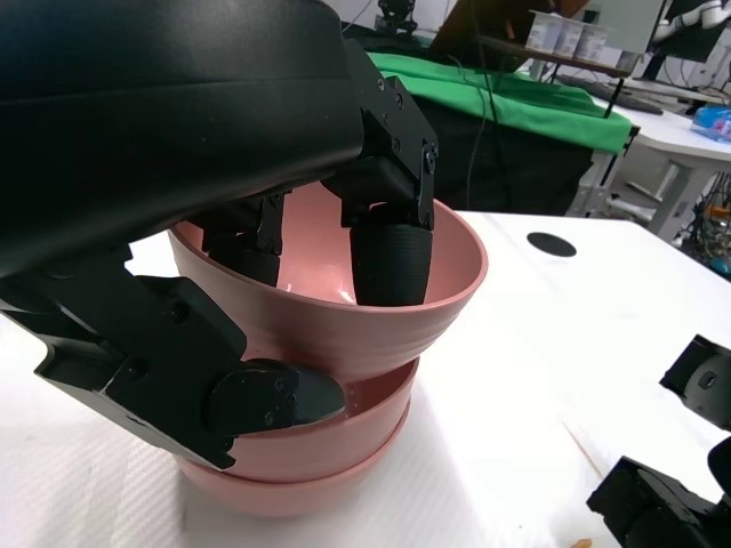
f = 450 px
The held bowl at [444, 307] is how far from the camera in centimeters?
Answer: 13.0
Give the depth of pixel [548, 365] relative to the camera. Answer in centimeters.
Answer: 33.9
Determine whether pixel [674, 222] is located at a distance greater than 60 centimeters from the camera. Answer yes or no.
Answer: yes
